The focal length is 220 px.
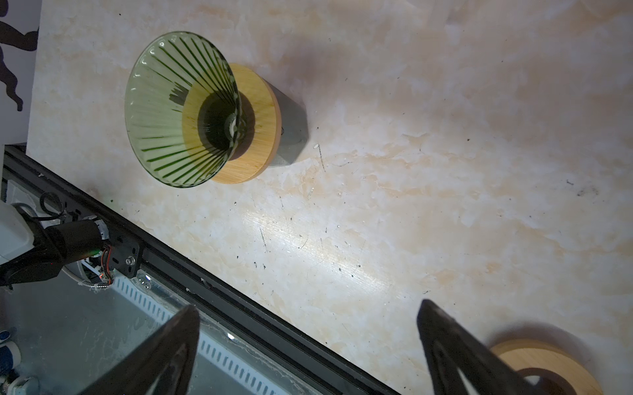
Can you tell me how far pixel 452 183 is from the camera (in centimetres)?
24.8

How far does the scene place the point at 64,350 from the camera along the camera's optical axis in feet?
1.564

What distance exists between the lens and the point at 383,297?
0.281m

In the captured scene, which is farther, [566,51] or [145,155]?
[566,51]

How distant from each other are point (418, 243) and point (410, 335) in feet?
0.367

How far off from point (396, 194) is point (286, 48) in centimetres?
22.2

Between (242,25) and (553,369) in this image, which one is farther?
(242,25)

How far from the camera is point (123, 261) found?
39.1cm

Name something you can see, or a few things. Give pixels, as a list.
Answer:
- green glass dripper [161, 113]

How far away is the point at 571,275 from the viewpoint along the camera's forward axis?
0.742 feet

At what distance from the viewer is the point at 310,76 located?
0.925 ft

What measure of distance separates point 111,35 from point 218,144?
35.0 cm

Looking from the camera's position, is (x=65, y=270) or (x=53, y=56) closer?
(x=53, y=56)

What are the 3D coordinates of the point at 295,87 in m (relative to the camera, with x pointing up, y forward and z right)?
(0.121, 0.289, -0.016)

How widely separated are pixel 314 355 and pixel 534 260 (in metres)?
0.288

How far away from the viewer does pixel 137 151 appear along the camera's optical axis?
163 millimetres

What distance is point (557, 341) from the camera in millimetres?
234

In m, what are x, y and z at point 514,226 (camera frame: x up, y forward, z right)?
(-0.039, 0.236, 0.220)
